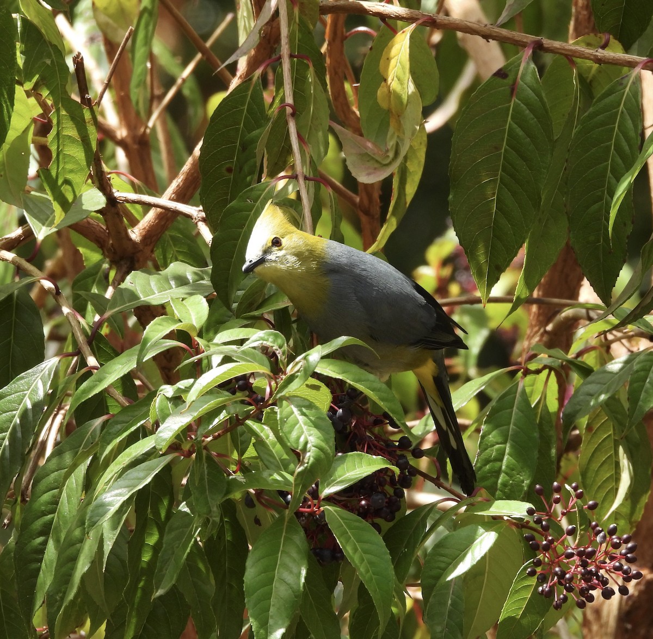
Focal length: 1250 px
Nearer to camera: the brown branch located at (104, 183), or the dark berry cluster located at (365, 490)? The brown branch located at (104, 183) and the dark berry cluster located at (365, 490) differ in depth, and the closer of them is the dark berry cluster.
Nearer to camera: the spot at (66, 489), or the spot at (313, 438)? The spot at (66, 489) and the spot at (313, 438) differ in depth, and the closer of them is the spot at (313, 438).
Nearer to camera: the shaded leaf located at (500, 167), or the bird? The shaded leaf located at (500, 167) and the bird differ in depth, and the closer of them is the shaded leaf.
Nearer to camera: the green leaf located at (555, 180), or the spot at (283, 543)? The green leaf located at (555, 180) and the spot at (283, 543) differ in depth, and the closer of them is the spot at (283, 543).
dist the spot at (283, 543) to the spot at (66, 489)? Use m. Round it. The real-world distance between the spot at (283, 543) and the spot at (66, 489) is approximately 0.14 metres.
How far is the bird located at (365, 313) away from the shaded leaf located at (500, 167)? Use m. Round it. Between the bird located at (365, 313) and the shaded leaf located at (500, 167), the distance is 0.16 metres.
